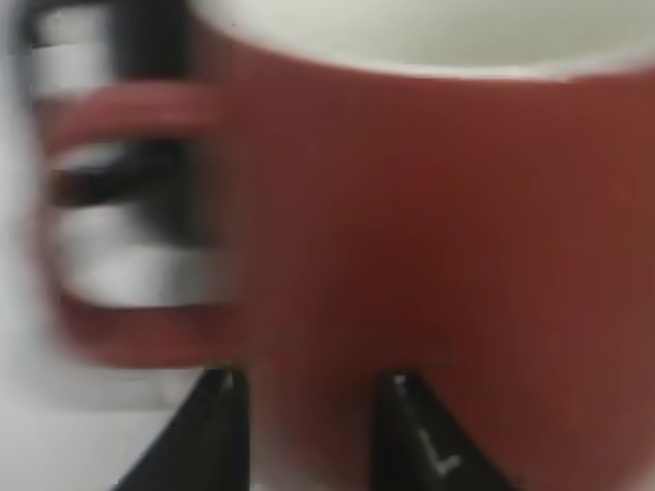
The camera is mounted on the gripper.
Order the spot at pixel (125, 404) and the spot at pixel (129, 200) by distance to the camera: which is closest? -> The spot at pixel (125, 404) is closer.
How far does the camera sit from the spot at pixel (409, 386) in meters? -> Close to 0.110 m.
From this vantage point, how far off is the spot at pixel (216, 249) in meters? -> It's about 0.214 m away.
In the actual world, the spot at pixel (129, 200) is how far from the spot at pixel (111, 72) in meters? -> About 0.034 m apart.
